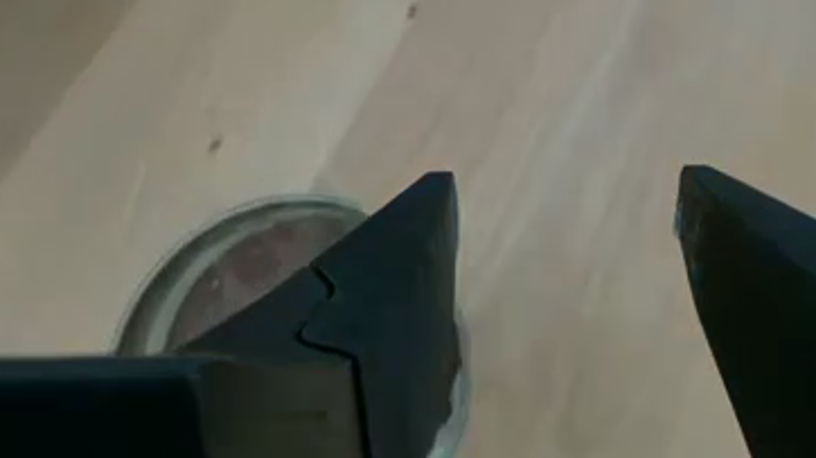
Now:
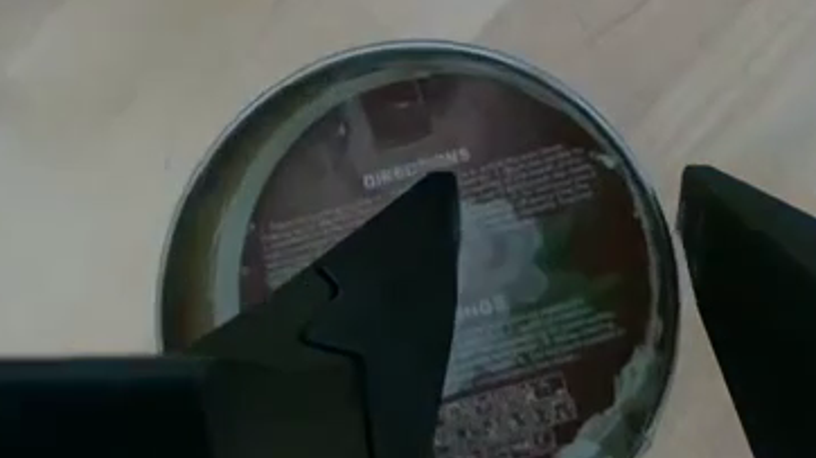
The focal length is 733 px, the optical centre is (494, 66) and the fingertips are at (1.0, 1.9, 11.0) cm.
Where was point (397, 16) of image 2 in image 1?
[241, 196]
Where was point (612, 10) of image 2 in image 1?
[405, 150]
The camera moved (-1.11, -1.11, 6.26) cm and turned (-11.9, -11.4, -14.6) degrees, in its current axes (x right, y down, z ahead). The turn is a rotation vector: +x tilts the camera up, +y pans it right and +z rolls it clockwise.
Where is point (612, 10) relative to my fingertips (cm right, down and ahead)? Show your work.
In image 1: (405, 150)
Lens distortion: small
With the camera's turn undone = (405, 150) rotated by (11.9, 11.4, 14.6) degrees = (552, -8)
Parallax in x = 552 - 612 = -60 px
Pixels from centre = 552 - 494 = 58 px
Depth = (focal length * move right - pixels from centre * move ahead) / parallax = (733 * (-1.11) - 58 * 6.26) / (-60) = (-813.63 - 363.08) / (-60) = -1176.71 / (-60) = 19.6 cm
Right of the camera = (x - centre x) * depth / focal length = (612 - 494) * 19.6 / 733 = 3.2 cm
Down from the camera = (y - centre y) * depth / focal length = (10 - 66) * 19.6 / 733 = -1.5 cm
From the fingertips = (right, down, depth) - fingertips = (3.2, -1.5, 19.6) - (1.0, 1.9, 11.0) = (2.2, -3.4, 8.6) cm
Is that point where the fingertips would close? no
